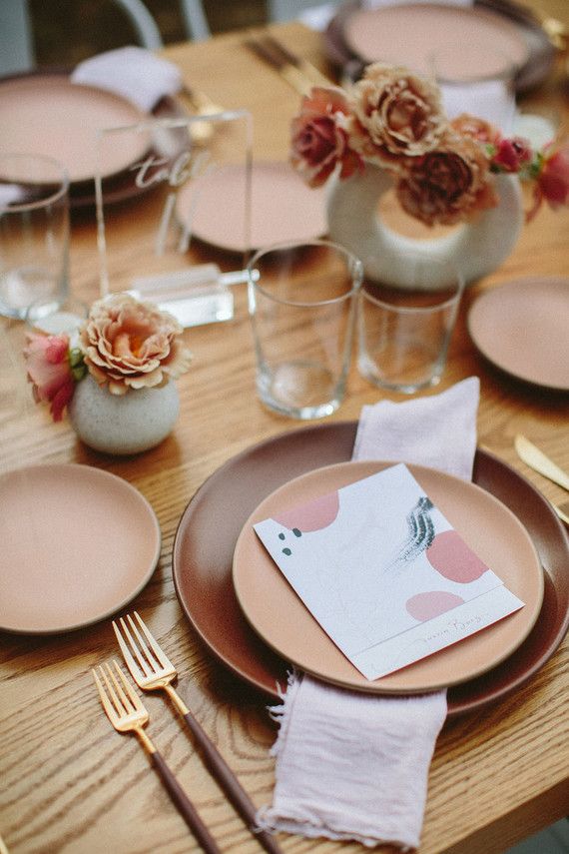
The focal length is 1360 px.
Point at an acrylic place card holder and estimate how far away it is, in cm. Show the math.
Pixel: (177, 214)
Endpoints: (179, 322), (185, 118)
Size in pixels = √((185 - 179)² + (322 - 118)²) = 204 px
Actual size ≈ 19.9 cm
Depth = focal length · actual size / size in pixels = 1360 · 19.9 / 204 = 132.7 cm
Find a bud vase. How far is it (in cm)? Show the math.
Pixel: (394, 247)
Endpoints: (328, 223), (516, 239)
Size in pixels = √((516 - 328)² + (239 - 223)²) = 189 px
Actual size ≈ 17.6 cm
Depth = focal length · actual size / size in pixels = 1360 · 17.6 / 189 = 126.6 cm
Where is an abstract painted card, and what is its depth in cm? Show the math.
Pixel: (385, 571)
Endpoints: (266, 519), (491, 623)
Size in pixels = √((491 - 266)² + (623 - 519)²) = 248 px
Actual size ≈ 18.4 cm
Depth = focal length · actual size / size in pixels = 1360 · 18.4 / 248 = 100.9 cm
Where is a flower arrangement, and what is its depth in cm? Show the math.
Pixel: (418, 147)
Endpoints: (298, 115), (568, 187)
Size in pixels = √((568 - 298)² + (187 - 115)²) = 279 px
Actual size ≈ 24.5 cm
Depth = focal length · actual size / size in pixels = 1360 · 24.5 / 279 = 119.4 cm
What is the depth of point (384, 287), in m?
1.31
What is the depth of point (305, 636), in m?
0.97
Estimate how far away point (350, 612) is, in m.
0.99
